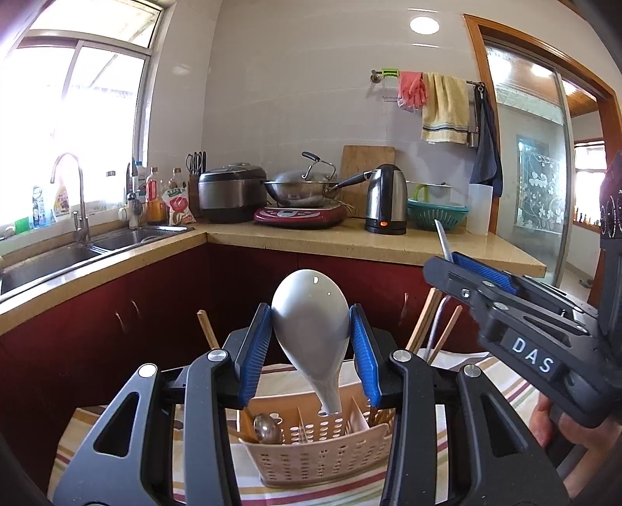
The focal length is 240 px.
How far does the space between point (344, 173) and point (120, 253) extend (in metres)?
1.015

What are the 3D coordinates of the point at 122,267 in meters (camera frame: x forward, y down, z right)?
(0.475, 0.042, -0.486)

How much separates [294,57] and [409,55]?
25.78 inches

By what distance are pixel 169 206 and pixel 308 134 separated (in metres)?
0.790

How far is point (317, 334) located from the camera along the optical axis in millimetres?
109

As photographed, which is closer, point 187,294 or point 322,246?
point 322,246

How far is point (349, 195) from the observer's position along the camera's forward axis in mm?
1114

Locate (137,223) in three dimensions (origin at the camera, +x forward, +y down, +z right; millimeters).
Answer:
(911, -130, -824)

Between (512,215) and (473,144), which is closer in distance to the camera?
(473,144)

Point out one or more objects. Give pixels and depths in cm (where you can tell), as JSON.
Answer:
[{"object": "beige perforated utensil basket", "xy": [315, 459]}, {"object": "white ceramic spoon", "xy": [311, 323], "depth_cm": 10.9}, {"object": "red cabinet counter", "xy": [389, 243], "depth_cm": 66.1}, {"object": "metal spoon", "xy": [266, 428], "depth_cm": 17.9}, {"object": "sink", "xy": [58, 257]}]

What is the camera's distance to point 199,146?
1.396 meters

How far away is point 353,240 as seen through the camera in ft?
2.264

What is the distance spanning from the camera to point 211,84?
1.280 metres

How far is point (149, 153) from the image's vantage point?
40.70 inches

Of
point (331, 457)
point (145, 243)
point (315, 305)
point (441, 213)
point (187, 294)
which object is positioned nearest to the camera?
point (315, 305)

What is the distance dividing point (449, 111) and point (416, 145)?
0.250m

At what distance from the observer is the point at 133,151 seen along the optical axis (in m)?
1.010

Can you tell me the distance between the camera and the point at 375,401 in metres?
0.063
